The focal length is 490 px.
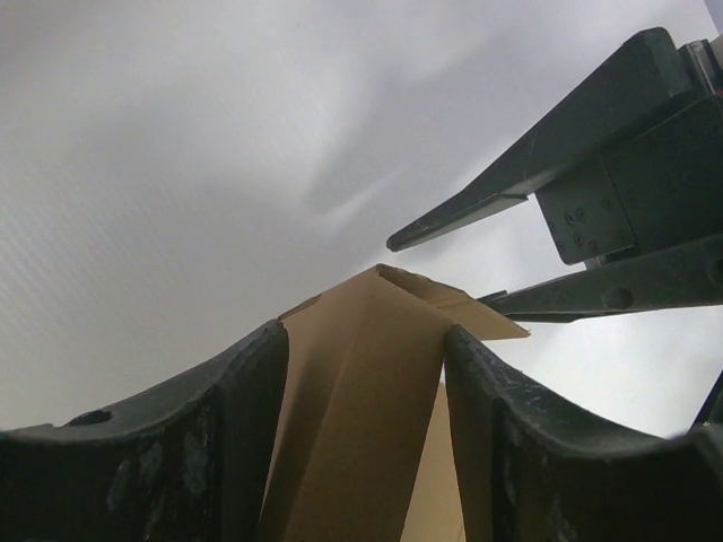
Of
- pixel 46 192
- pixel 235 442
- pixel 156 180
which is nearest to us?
pixel 235 442

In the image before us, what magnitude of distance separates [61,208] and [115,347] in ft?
0.209

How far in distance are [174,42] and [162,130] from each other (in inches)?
1.82

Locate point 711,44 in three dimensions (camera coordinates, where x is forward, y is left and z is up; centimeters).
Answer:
(14.3, -10.7, 6.9)

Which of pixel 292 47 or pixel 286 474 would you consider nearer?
pixel 286 474

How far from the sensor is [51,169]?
0.698ft

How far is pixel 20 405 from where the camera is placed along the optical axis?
0.648 ft

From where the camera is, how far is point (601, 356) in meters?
0.356

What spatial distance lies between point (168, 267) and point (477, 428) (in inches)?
7.01

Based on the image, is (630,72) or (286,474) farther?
(630,72)

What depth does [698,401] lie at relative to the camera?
1.334 ft

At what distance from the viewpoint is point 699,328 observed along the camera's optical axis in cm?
42.1

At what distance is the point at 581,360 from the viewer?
34.5 centimetres

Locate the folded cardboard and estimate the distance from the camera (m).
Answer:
[358, 395], 0.119 m

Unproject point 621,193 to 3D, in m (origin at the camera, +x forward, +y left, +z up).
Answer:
(0.175, -0.096, 0.029)

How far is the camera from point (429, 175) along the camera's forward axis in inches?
11.92

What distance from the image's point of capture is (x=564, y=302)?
17.1cm
